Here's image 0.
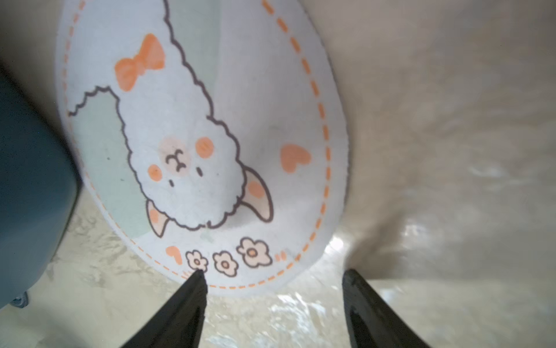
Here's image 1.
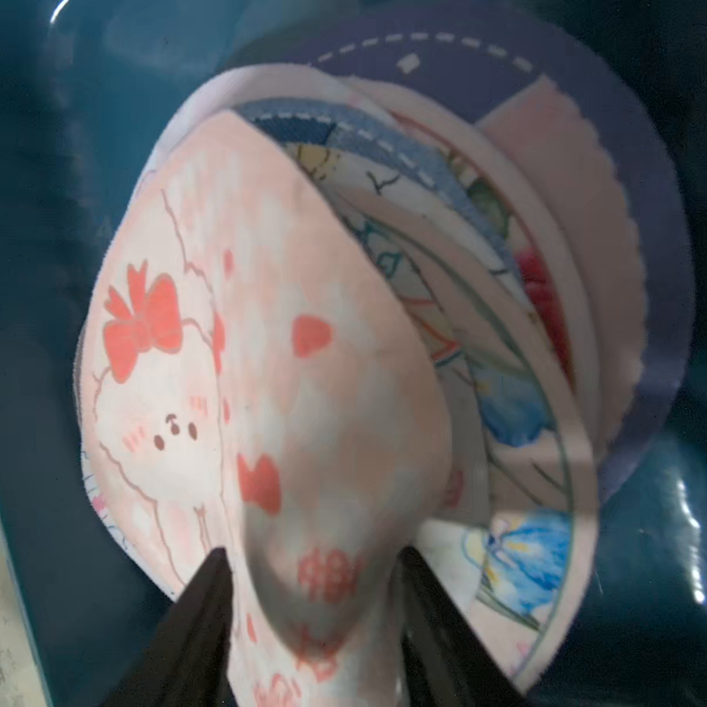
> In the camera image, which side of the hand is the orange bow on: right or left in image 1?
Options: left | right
left
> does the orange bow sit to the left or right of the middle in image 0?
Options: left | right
left
